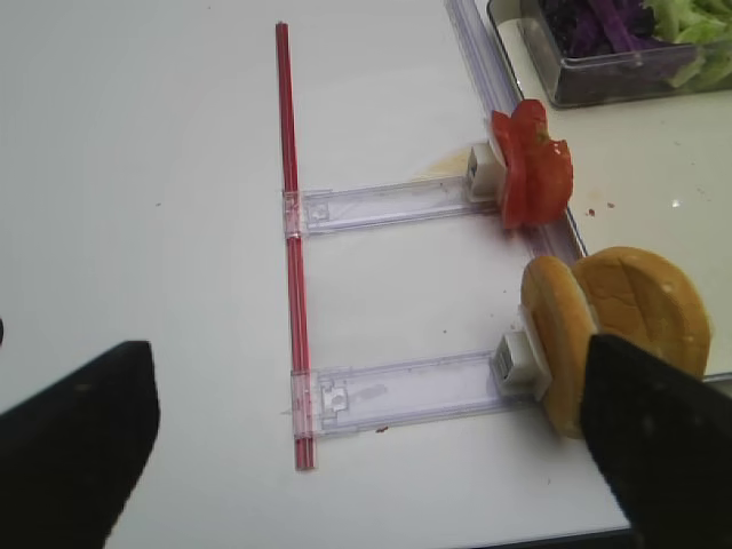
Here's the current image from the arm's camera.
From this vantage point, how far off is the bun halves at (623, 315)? 27.8 centimeters.
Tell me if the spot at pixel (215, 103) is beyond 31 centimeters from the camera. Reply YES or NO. YES.
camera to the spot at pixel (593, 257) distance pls 29.8 centimeters.
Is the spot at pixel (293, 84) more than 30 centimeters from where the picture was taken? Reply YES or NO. YES.
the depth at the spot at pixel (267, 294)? 37.4 centimeters.
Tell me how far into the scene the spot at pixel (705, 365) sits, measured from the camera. 24.8 centimeters.
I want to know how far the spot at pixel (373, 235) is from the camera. 39.6 centimeters.
